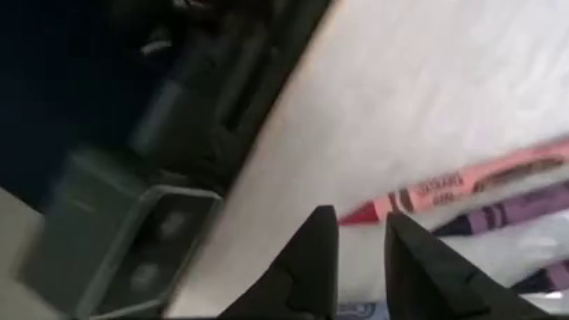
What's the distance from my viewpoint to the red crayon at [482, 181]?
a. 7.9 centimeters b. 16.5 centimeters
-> b.
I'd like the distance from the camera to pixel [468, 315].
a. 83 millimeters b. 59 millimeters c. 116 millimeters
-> b.
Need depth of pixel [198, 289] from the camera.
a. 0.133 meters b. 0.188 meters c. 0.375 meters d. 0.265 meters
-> b.
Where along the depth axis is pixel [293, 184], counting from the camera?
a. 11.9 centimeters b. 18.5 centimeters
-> b.
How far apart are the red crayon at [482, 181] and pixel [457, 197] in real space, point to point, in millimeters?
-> 11 millimeters.
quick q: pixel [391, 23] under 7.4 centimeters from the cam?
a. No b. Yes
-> a.
